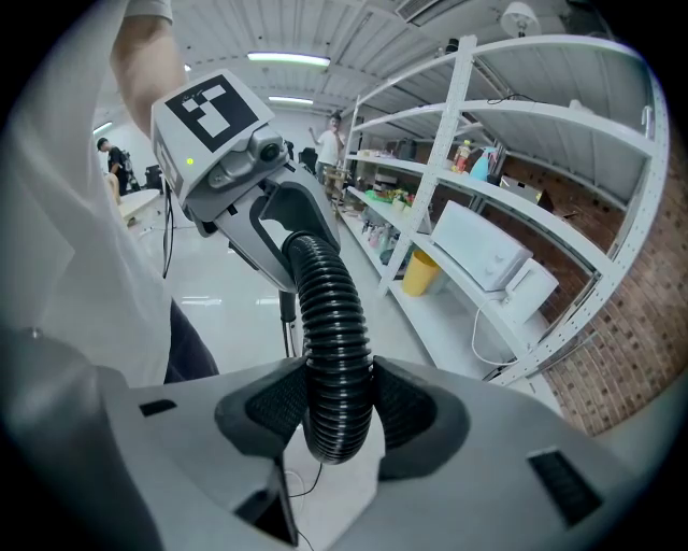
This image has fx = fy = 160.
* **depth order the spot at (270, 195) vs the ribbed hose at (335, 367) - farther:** the spot at (270, 195)
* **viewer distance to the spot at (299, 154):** 138.1 inches
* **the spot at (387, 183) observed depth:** 77.4 inches
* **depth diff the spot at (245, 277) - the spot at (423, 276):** 9.9 inches
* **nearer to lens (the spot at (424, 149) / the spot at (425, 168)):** the spot at (425, 168)
